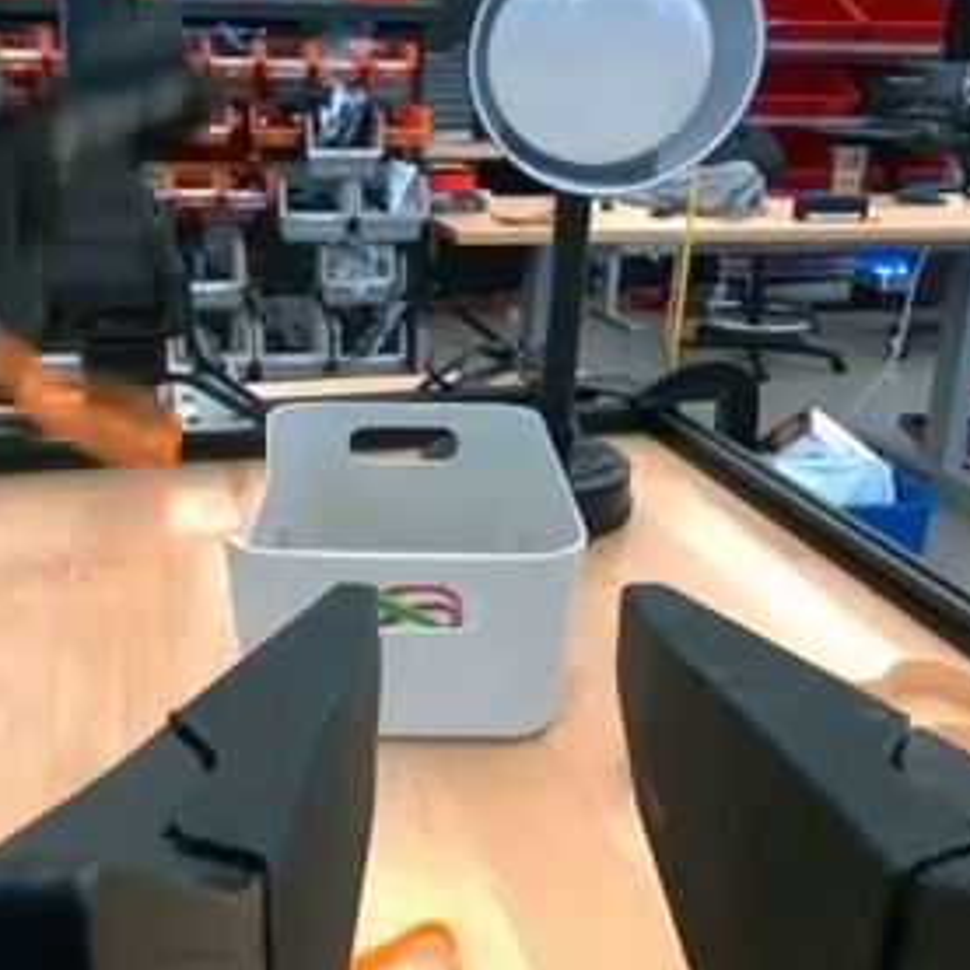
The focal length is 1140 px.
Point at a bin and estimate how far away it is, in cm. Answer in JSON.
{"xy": [442, 527], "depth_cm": 60.0}
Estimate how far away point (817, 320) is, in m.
4.510
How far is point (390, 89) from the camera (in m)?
2.301
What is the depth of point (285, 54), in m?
2.247
